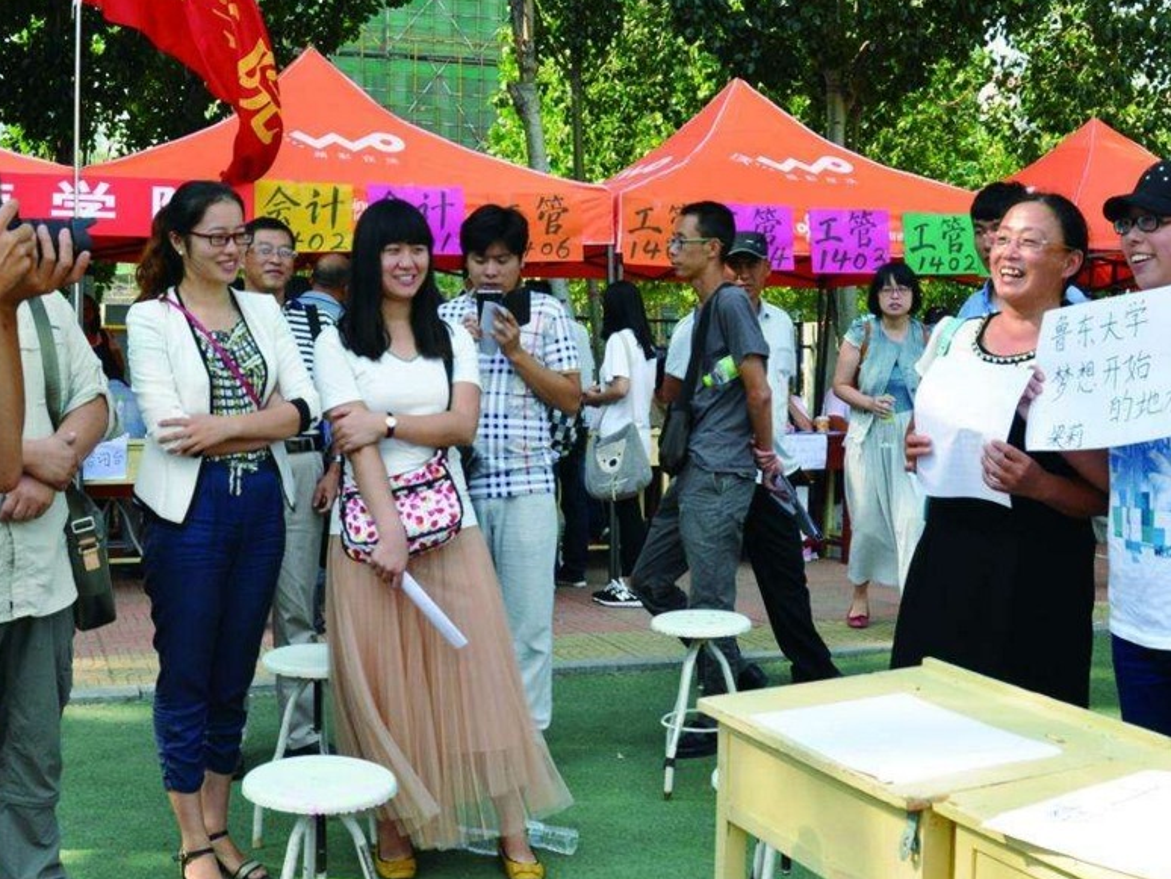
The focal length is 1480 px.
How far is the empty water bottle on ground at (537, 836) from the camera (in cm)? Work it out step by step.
Endpoints: (465, 837), (580, 839)
Actual span ~ 33.9 cm
Span in pixels = sqrt((580 - 465)**2 + (839 - 837)**2) = 115 px
Depth = focal length * actual span / span in pixels = 1480 * 33.9 / 115 = 436.3 cm
